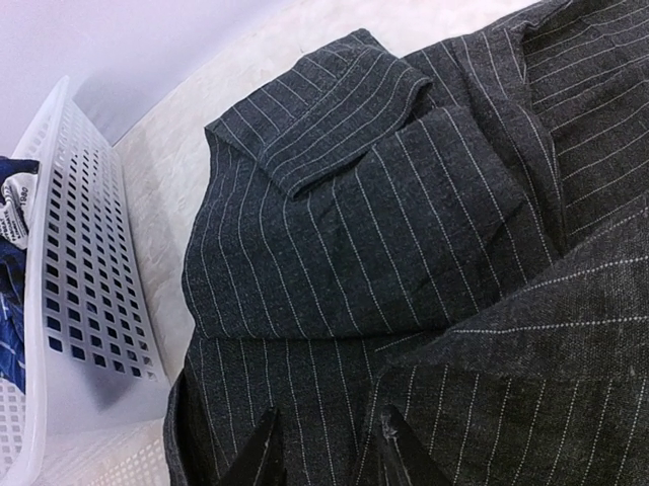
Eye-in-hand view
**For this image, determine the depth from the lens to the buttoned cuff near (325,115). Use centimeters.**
About 18.0 centimeters.

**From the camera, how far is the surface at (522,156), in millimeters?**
About 128 millimeters.

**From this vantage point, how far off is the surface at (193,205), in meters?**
About 0.243 meters.

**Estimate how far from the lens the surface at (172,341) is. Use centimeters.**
About 20.8 centimeters.

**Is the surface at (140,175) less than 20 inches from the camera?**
Yes.

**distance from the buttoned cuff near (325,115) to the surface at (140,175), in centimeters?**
About 20.9 centimeters.

